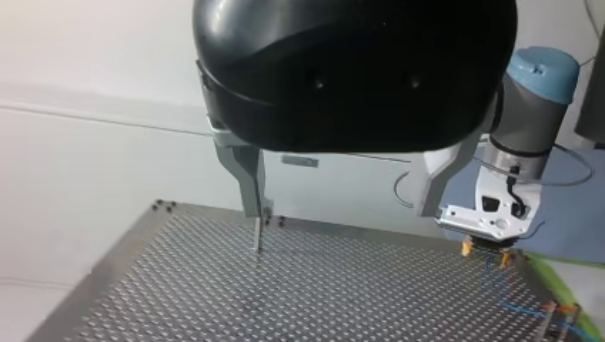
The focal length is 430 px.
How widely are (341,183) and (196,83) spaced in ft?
2.112

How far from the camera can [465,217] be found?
536 mm

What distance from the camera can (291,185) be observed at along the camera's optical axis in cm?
141.5

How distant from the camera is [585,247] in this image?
3.300 feet

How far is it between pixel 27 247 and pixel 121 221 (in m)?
0.393

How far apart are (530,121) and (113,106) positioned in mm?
1379

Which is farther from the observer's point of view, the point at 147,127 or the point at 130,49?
the point at 130,49

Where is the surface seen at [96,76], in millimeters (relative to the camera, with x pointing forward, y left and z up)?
(1542, 748, 384)

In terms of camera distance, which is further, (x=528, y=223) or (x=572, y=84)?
(x=528, y=223)

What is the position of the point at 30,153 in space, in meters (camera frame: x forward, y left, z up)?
(1.430, 0.910, 0.103)

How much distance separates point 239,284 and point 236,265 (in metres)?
0.055

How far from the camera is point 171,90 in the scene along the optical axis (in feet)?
5.148

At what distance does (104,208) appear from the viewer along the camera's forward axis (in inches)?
58.99

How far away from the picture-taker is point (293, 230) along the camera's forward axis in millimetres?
916

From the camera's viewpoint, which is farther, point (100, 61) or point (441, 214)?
point (100, 61)

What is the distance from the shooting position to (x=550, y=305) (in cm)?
49.0

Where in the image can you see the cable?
(525, 309)

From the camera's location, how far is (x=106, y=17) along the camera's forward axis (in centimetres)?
146.3
